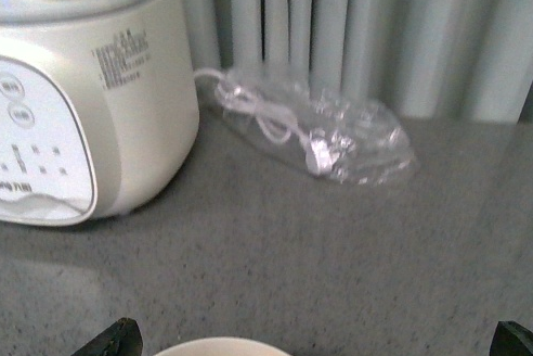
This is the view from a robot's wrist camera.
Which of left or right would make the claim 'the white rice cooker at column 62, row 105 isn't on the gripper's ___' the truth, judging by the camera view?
right

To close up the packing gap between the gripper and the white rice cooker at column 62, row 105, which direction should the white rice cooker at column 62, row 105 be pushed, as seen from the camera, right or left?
right

